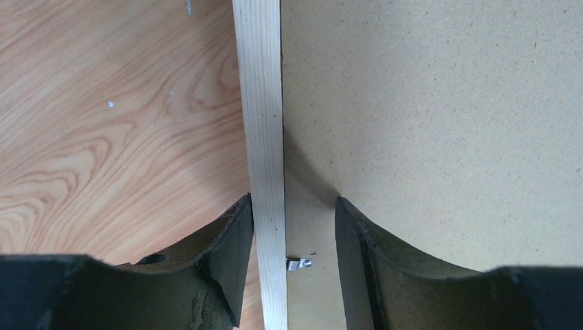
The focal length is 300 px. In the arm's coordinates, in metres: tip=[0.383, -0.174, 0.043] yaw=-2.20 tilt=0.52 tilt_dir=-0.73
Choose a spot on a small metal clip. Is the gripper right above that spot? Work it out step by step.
Small metal clip: pixel (296, 262)
Where the gripper would land: (291, 179)
Offset right in the image ≈ 0.005 m
Offset up in the image ≈ -0.062 m
Image right, in the arm's axes = (cos(yaw), sin(yaw)) = (cos(-2.20), sin(-2.20)) = (-0.589, -0.808)
Image up, in the arm's axes = (-sin(yaw), cos(yaw)) = (0.808, -0.589)
Move = offset right × image right + offset up × image up = 0.005 × (-0.589, -0.808) + (-0.062) × (0.808, -0.589) = (-0.053, 0.032) m
New position = tip + move = (0.383, -0.174) + (-0.053, 0.032) = (0.330, -0.142) m
Distance to move = √((-0.053)² + 0.032²) = 0.062 m
Lined up (within 0.02 m)? 0.062 ≥ 0.02, so no
